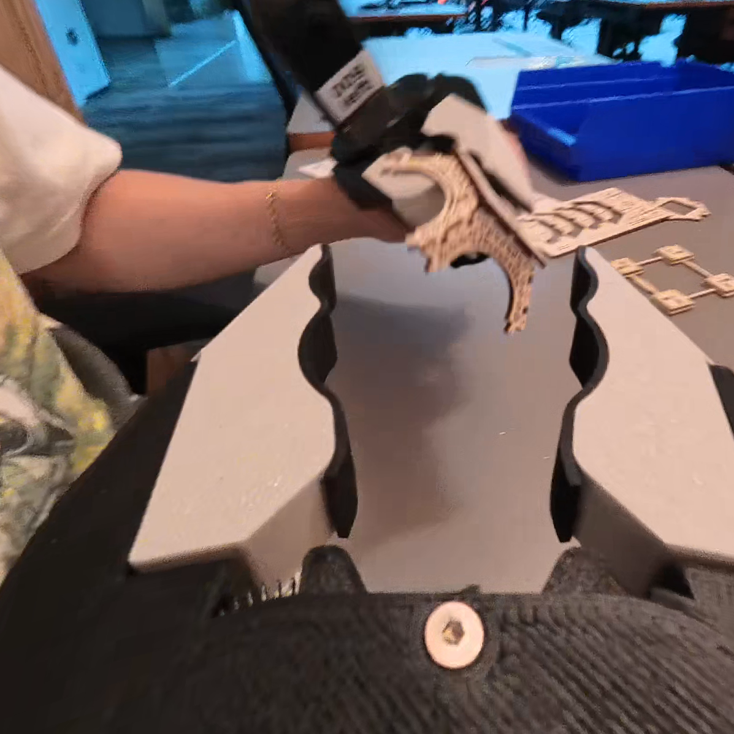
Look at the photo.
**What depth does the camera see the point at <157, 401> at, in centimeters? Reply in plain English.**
The camera sees the point at <157, 401> at a depth of 9.0 cm.

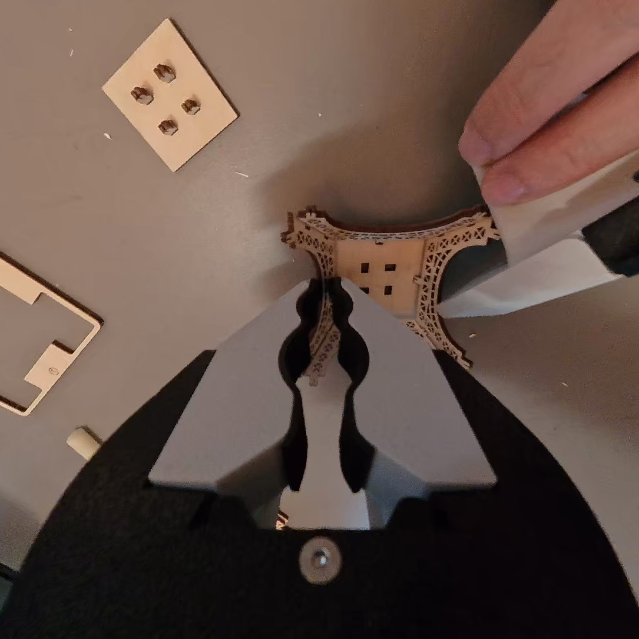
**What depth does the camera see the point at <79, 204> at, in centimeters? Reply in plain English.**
The camera sees the point at <79, 204> at a depth of 14.1 cm.

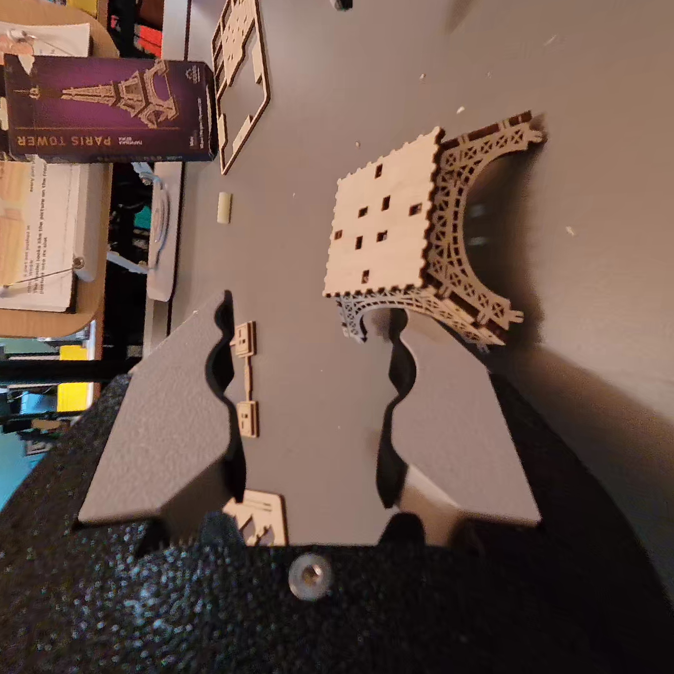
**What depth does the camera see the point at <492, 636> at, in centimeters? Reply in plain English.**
The camera sees the point at <492, 636> at a depth of 4.7 cm.

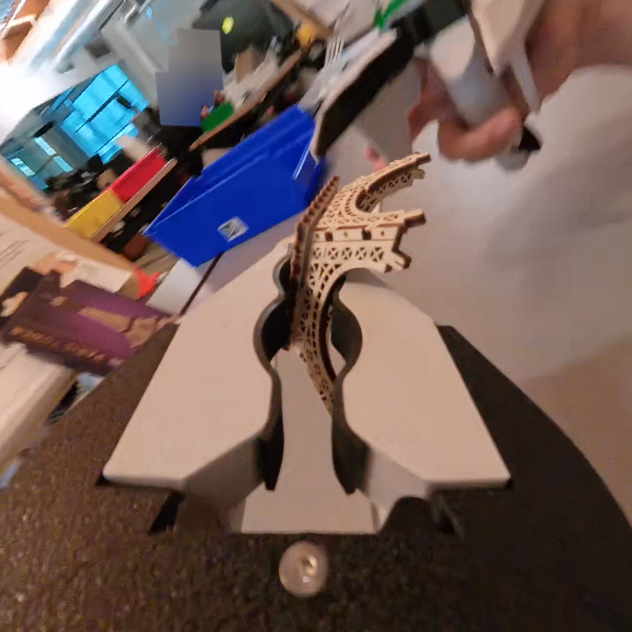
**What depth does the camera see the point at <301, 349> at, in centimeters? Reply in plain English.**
The camera sees the point at <301, 349> at a depth of 12.8 cm.

